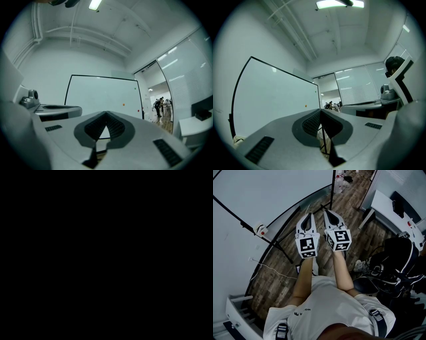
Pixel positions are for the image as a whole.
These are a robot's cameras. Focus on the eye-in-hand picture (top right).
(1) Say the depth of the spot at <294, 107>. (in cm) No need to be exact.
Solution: 53
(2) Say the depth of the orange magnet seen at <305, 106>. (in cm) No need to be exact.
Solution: 68
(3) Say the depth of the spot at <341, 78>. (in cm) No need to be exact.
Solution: 166
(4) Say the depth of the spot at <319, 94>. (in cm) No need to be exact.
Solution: 358
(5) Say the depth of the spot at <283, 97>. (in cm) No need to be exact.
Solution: 46
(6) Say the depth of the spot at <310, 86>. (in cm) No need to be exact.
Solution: 90
